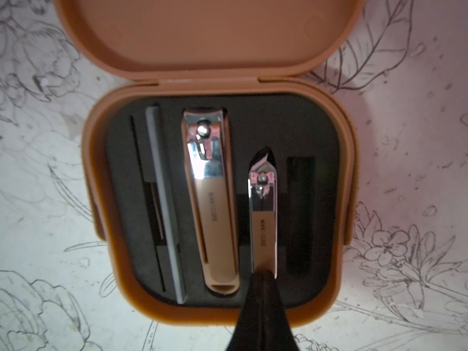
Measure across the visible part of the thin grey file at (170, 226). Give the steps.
Actual span ≈ 8.8 cm
Edge pixels: (151, 106), (182, 303)
Apparent span = √((182 − 151)² + (303 − 106)²) = 199 px
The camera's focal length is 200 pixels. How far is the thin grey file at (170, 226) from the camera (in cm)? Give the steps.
Distance = focal length × actual span / apparent span = 200 × 8.8 / 199 = 8.8 cm
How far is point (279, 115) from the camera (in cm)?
7.8
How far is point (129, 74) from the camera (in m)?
0.074
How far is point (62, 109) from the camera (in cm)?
9.4
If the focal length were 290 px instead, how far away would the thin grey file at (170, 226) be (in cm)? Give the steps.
Distance = focal length × actual span / apparent span = 290 × 8.8 / 199 = 12.8 cm
